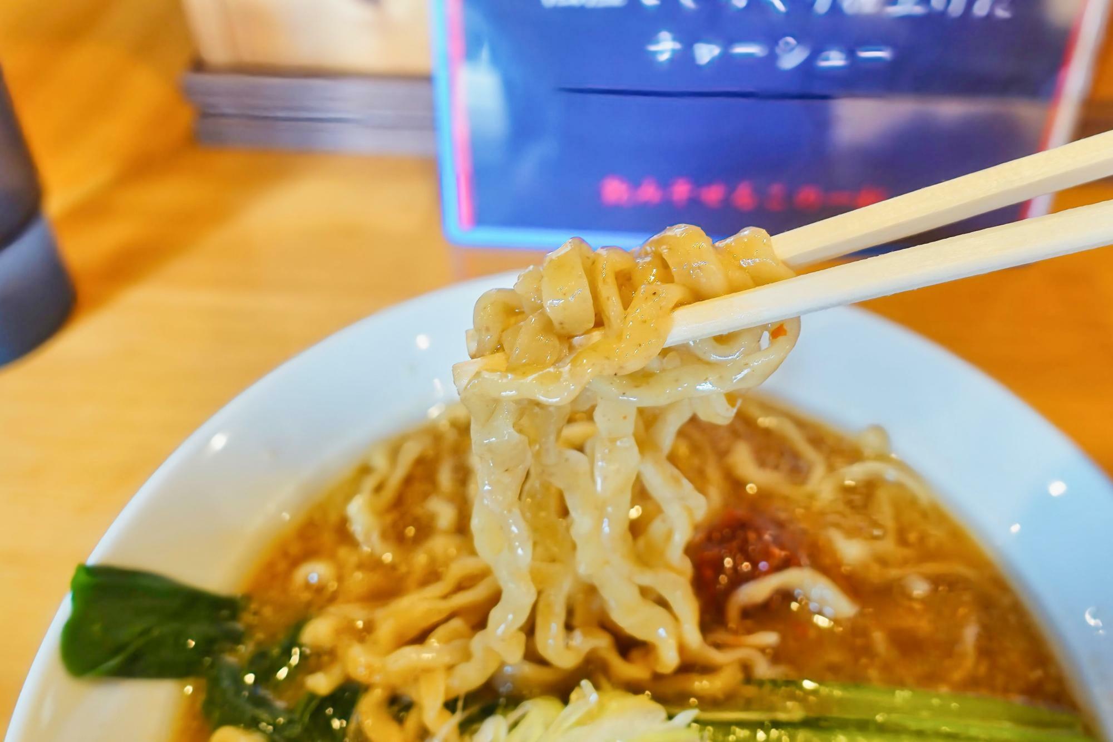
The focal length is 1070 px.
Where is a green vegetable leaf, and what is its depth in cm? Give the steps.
Pixel: (879, 714)
Edge pixels: (699, 714), (1079, 721)
Span in the image = √((1079 - 699)² + (721 - 714)²) = 380 px
Real span ≈ 8.2 cm
Depth = focal length × real span / span in the image = 1070 × 8.2 / 380 = 23.1 cm
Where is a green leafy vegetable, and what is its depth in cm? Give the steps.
Pixel: (143, 625)
Edge pixels: (65, 623), (241, 629)
Span in the image = √((241 - 65)² + (629 - 623)²) = 176 px
Real span ≈ 3.7 cm
Depth = focal length × real span / span in the image = 1070 × 3.7 / 176 = 22.5 cm
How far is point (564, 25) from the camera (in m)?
0.29
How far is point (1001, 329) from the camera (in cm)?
31.3
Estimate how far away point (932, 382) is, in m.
0.27
